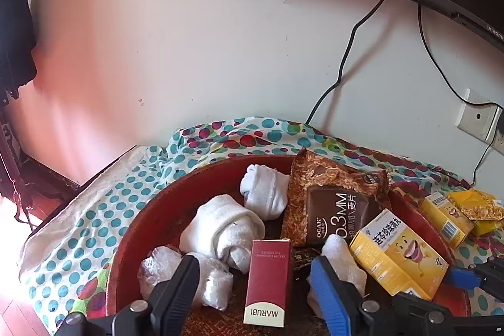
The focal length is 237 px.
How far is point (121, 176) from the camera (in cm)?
53.3
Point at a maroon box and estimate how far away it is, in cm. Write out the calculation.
Location: (268, 282)
Opposite edges: (248, 279), (290, 284)
Size in the image = sqrt((290 - 248)^2 + (284 - 279)^2) = 42 px
Physical size ≈ 2.9 cm
Distance from the camera = focal length * physical size / size in the image = 237 * 2.9 / 42 = 16.4 cm
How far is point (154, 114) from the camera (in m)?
0.57
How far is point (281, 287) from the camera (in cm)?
15.4
